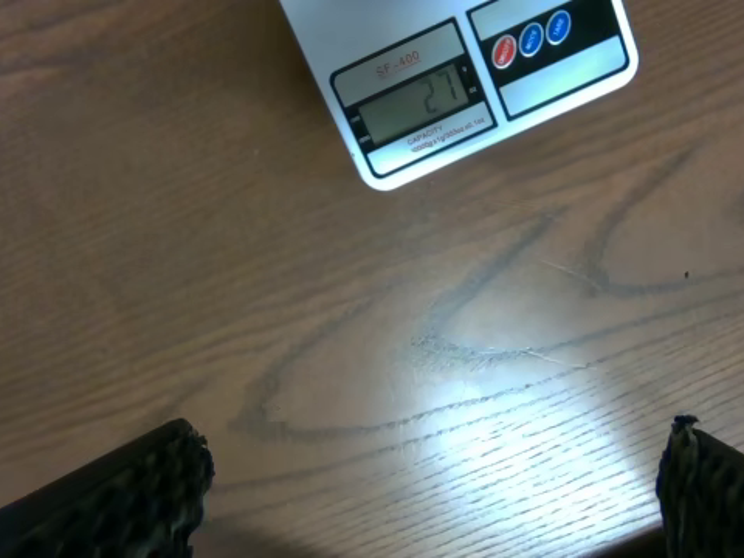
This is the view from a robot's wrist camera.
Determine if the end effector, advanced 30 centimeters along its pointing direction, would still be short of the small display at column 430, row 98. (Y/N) N.
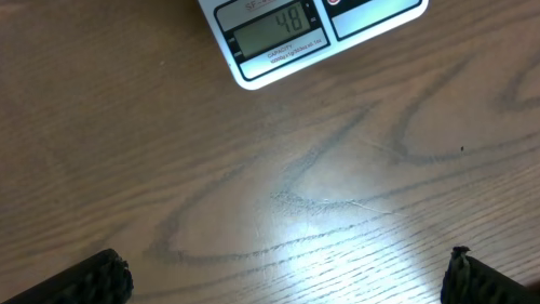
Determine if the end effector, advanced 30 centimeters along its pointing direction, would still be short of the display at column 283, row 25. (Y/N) N.
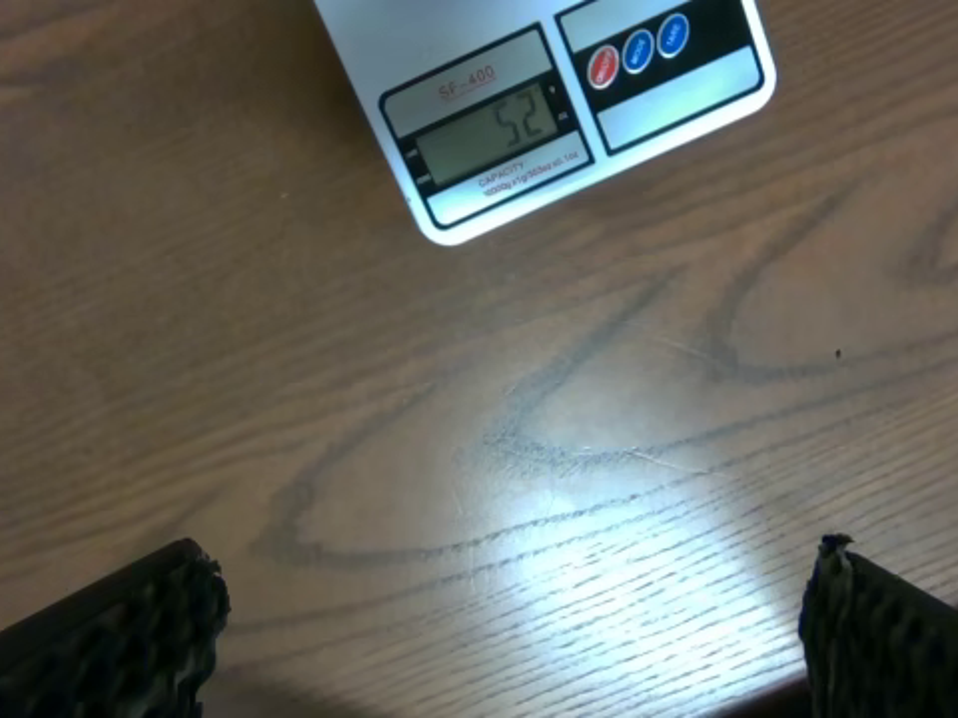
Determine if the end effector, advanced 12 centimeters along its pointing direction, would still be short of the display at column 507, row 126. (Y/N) Y.
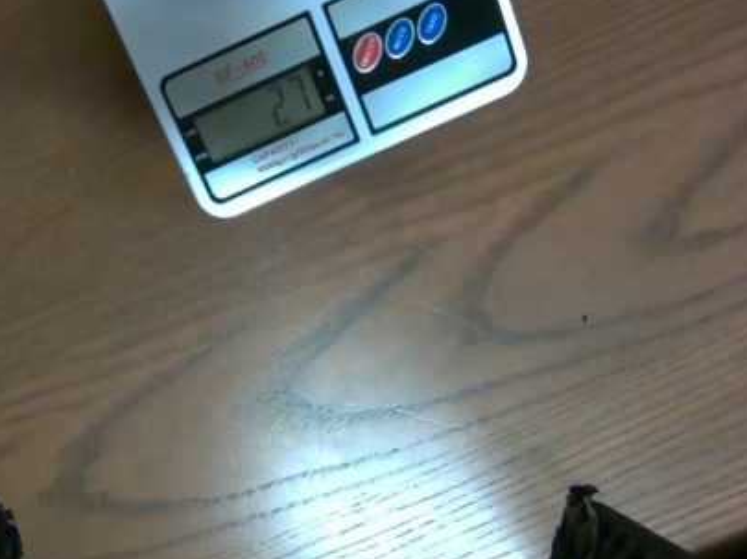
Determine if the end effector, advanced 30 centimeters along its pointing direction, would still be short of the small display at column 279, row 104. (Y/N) N.
